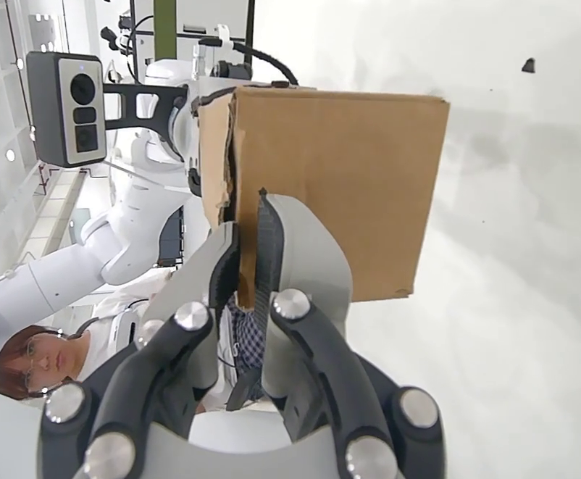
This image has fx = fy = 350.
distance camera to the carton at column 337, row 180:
5.0 inches
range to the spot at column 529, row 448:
8.2 inches
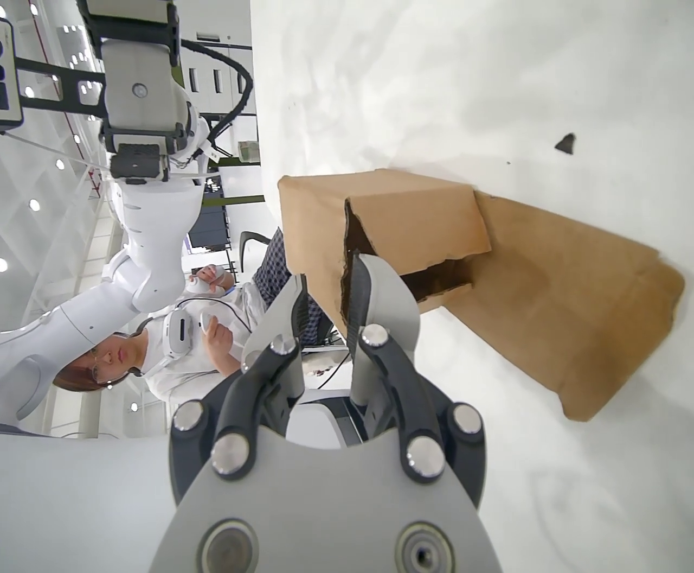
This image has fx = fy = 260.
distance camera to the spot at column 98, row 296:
16.3 inches
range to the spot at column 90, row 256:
178.8 inches
